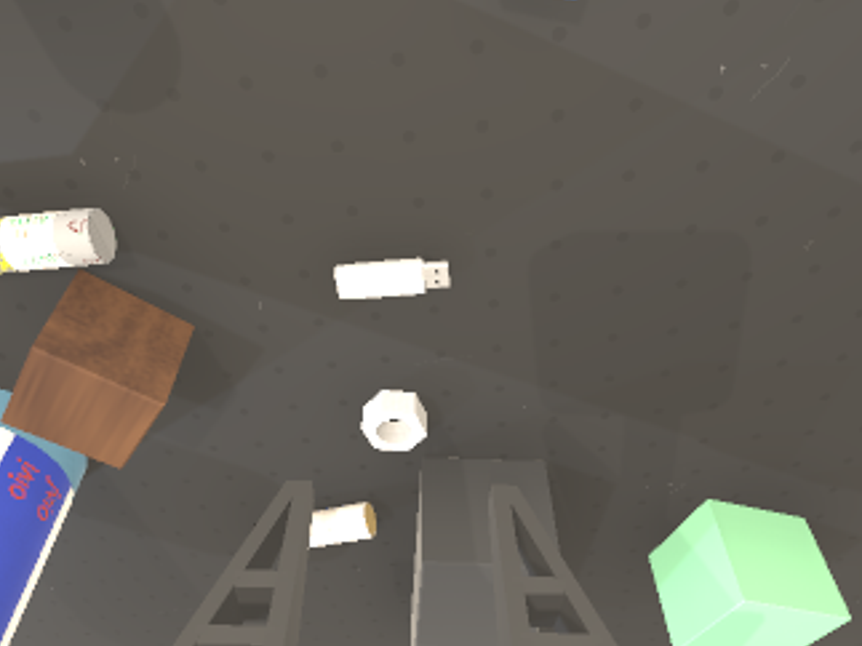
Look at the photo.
Q: how far ahead of the gripper tips is the block at pixel x=100, y=372 along its axis
Use millimeters. No need to be exact.
A: around 54 mm
Q: Relative to the TCP, is the block at pixel x=745, y=585 off to the right?
A: yep
Q: In this picture, the battery at pixel x=14, y=244 is left of the gripper or right?
A: left
Q: Find the distance between the block at pixel x=463, y=580 and the camera. Use millimeters. No need to be exact.
A: around 227 mm
Q: In 3D, how far are the fingertips from the nut at pixel x=393, y=431 in millimeters? No need to be exact.
A: around 112 mm
